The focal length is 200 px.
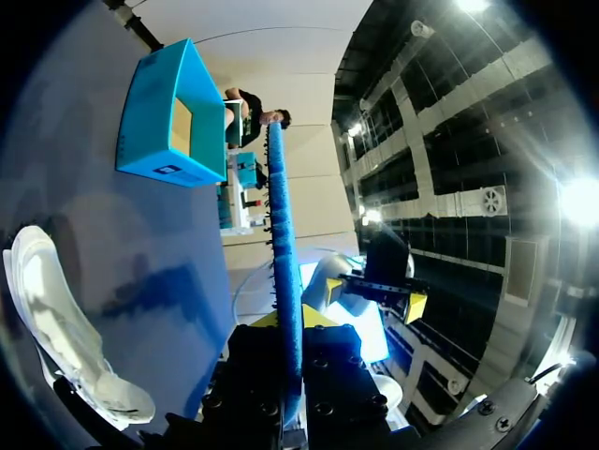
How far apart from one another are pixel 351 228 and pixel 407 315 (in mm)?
2218

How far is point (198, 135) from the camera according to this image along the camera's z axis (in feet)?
1.93

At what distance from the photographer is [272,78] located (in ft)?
5.86

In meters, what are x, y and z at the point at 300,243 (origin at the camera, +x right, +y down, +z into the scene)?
(0.036, 0.151, 2.225)

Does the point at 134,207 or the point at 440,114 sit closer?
the point at 134,207

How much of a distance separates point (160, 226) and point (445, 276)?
16.591 feet

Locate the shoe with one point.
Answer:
(56, 329)

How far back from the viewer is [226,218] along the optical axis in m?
1.77

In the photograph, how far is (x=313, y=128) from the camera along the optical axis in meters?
2.53

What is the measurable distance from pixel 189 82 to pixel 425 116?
4624 mm

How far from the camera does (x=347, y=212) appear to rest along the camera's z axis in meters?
2.36

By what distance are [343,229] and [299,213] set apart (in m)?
0.54

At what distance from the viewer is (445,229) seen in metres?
3.55

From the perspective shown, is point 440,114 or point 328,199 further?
point 440,114

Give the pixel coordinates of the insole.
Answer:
[284, 272]

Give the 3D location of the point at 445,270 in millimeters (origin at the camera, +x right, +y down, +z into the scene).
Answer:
(3415, 942, 3598)

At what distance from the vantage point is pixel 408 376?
14.631 feet

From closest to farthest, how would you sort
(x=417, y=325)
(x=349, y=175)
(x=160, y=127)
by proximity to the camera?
(x=160, y=127) < (x=417, y=325) < (x=349, y=175)

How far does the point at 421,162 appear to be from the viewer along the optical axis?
12.127 ft
